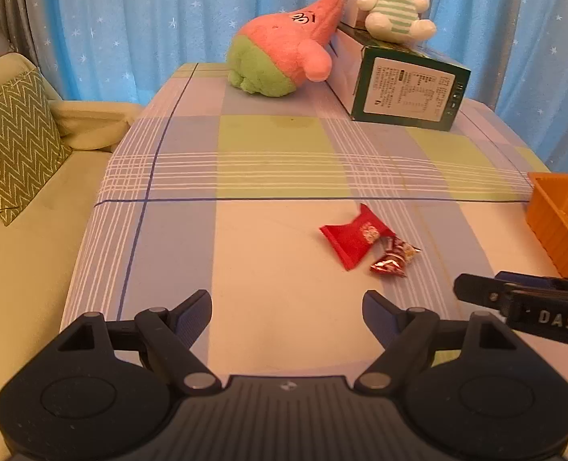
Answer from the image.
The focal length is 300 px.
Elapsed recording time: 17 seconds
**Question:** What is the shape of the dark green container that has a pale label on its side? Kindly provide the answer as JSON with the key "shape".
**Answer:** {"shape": "rectangular box"}

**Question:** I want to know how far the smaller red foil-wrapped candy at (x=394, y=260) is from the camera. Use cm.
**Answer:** Maybe 25.4 centimeters.

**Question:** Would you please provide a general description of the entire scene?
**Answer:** A black gripper extends over a table covered with a plaid cloth, on which two small, shiny red items lie near each other. Plush toys and a labelled box stand towards the far end of the table. Blue curtains hang in the background, and a beige seat with a patterned cushion is visible on the left.

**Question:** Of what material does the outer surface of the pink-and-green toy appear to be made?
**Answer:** Soft plush fabric

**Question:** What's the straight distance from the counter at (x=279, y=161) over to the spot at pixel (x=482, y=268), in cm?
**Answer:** Just about 26.3 centimeters.

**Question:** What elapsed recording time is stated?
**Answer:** The stated elapsed recording time is 17 seconds.

